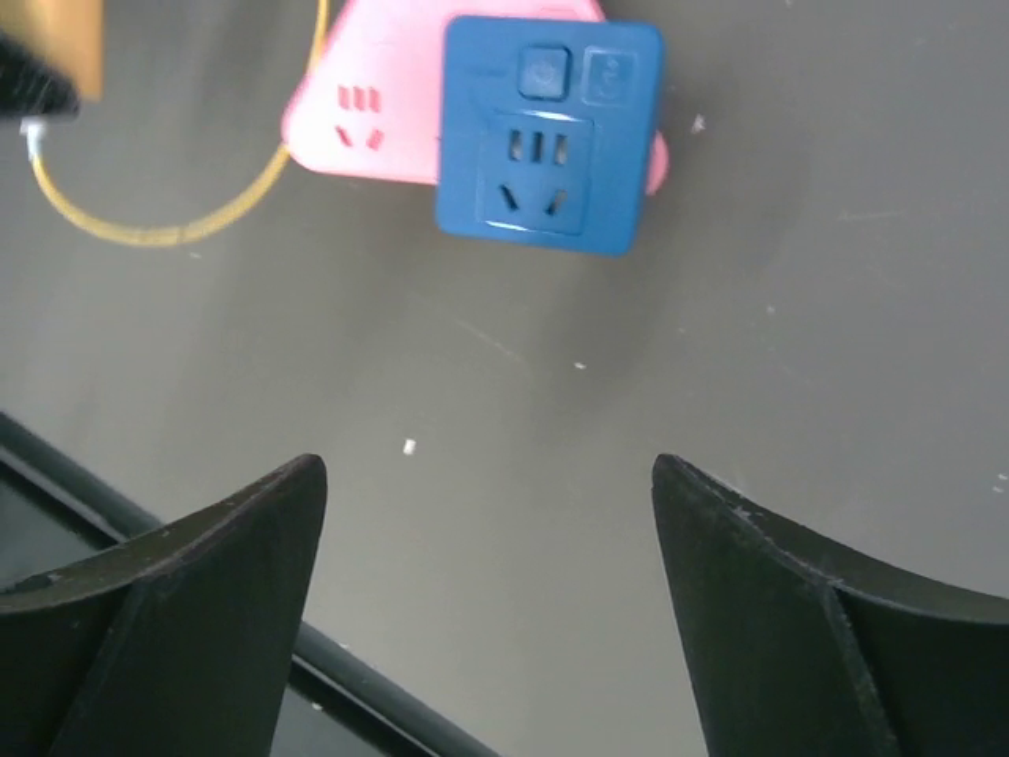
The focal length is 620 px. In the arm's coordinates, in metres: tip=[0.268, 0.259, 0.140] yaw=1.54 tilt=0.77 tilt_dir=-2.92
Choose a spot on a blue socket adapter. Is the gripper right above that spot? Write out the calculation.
Blue socket adapter: pixel (547, 101)
Where the gripper would land: (558, 393)
Offset right in the image ≈ 0.008 m
Offset up in the image ≈ 0.093 m
Image right, in the arm's axes = (cos(yaw), sin(yaw)) = (cos(1.54), sin(1.54)) = (0.031, 1.000)
Image up, in the arm's axes = (-sin(yaw), cos(yaw)) = (-1.000, 0.031)
Move = offset right × image right + offset up × image up = 0.008 × (0.031, 1.000) + 0.093 × (-1.000, 0.031) = (-0.093, 0.011) m
Target = tip + move = (0.268, 0.259) + (-0.093, 0.011) = (0.175, 0.270) m
Length of the move = √((-0.093)² + 0.011²) = 0.094 m
Lined up (within 0.02 m)? 0.094 ≥ 0.02, so no
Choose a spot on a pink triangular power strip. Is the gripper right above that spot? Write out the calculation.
Pink triangular power strip: pixel (363, 117)
Where the gripper would land: (558, 393)
Offset right in the image ≈ -0.072 m
Offset up in the image ≈ 0.110 m
Image right, in the arm's axes = (cos(yaw), sin(yaw)) = (cos(1.54), sin(1.54)) = (0.031, 1.000)
Image up, in the arm's axes = (-sin(yaw), cos(yaw)) = (-1.000, 0.031)
Move = offset right × image right + offset up × image up = -0.072 × (0.031, 1.000) + 0.110 × (-1.000, 0.031) = (-0.112, -0.069) m
Target = tip + move = (0.268, 0.259) + (-0.112, -0.069) = (0.156, 0.190) m
Length of the move = √((-0.112)² + (-0.069)²) = 0.132 m
Lined up (within 0.02 m)? 0.132 ≥ 0.02, so no
